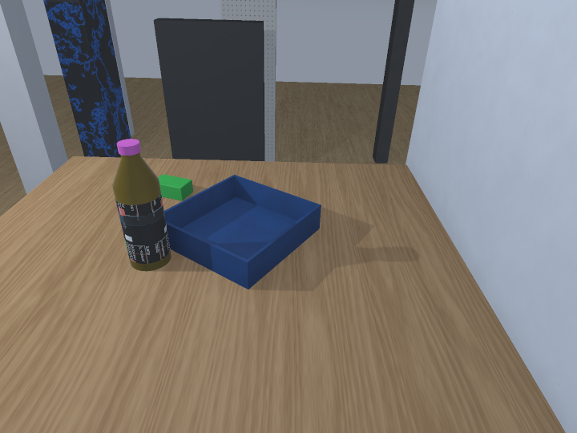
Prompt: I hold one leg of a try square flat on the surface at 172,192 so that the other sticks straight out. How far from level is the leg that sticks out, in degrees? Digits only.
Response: 0

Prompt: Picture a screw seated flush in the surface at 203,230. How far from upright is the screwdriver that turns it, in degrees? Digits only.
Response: 0

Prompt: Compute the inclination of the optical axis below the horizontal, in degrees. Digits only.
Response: 31

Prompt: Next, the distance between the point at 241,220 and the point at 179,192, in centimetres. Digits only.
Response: 15.6

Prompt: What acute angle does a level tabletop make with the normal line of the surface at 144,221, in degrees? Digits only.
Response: 0

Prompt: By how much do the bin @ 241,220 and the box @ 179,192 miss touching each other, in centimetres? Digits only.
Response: 7.4

